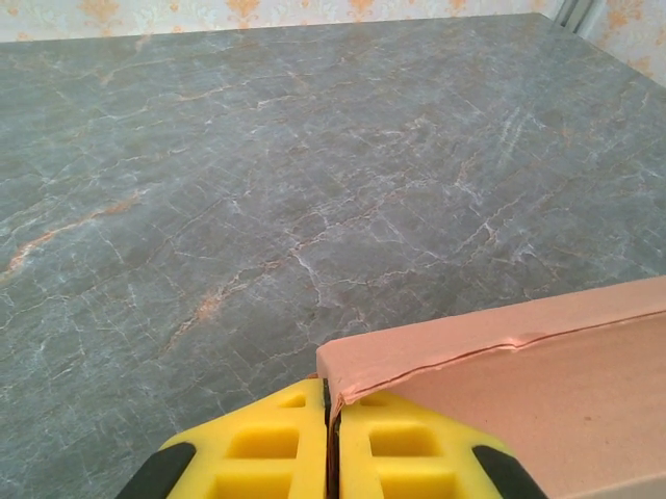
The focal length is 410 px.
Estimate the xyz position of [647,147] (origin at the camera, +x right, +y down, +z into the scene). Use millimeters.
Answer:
(306, -99, 387)

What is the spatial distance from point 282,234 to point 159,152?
0.121m

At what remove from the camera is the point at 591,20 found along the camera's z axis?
23.41 inches

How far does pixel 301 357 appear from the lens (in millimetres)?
213

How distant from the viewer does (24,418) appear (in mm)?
179

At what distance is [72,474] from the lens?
16.8 centimetres

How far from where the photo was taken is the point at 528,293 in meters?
0.257

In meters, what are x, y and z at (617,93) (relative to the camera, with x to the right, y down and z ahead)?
(0.326, -0.177, 0.456)

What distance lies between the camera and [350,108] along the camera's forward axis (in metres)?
0.371

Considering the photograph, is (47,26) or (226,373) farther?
(47,26)

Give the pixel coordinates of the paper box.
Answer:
[520, 359]

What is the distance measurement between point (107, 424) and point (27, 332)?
6.9 cm

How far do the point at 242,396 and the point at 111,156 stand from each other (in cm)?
20.6

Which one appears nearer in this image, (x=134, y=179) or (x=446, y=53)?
(x=134, y=179)

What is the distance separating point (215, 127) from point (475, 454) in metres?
0.321

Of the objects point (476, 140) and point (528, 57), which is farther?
point (528, 57)

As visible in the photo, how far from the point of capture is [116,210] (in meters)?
0.262

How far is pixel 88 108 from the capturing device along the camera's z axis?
32.8 cm
